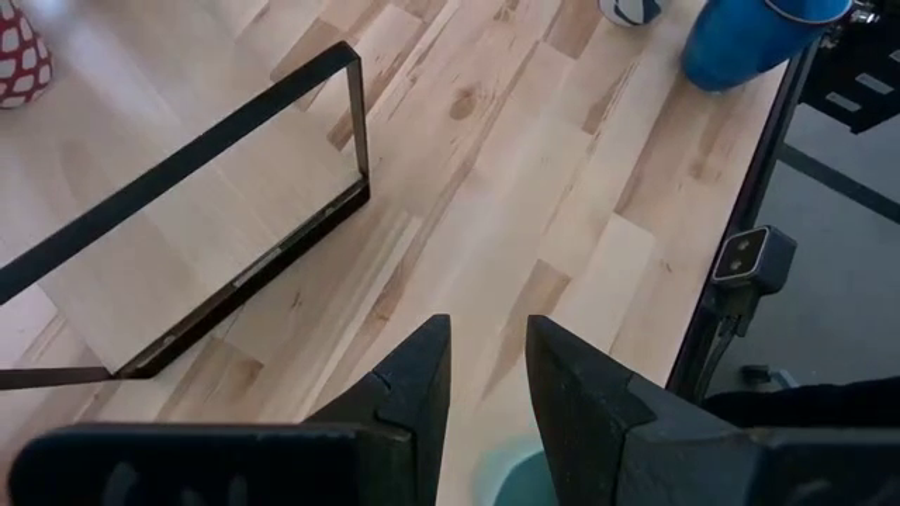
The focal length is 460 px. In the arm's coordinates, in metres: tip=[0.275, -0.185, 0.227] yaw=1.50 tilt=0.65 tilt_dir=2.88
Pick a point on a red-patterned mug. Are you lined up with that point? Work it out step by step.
Red-patterned mug: at (26, 65)
Where the gripper would land if lowered straight down: (423, 375)
Gap right in the image ≈ -0.262 m
Gap up in the image ≈ 0.188 m
Image right, in the arm's axes = (cos(yaw), sin(yaw)) = (cos(1.50), sin(1.50)) = (0.071, 0.997)
Image up, in the arm's axes = (-sin(yaw), cos(yaw)) = (-0.997, 0.071)
Move = gap right × image right + gap up × image up = -0.262 × (0.071, 0.997) + 0.188 × (-0.997, 0.071) = (-0.206, -0.248) m
Goal = tip + move = (0.275, -0.185) + (-0.206, -0.248) = (0.069, -0.433) m
Length of the move = √((-0.206)² + (-0.248)²) = 0.322 m
Lined up (within 0.02 m)? 0.322 ≥ 0.02, so no
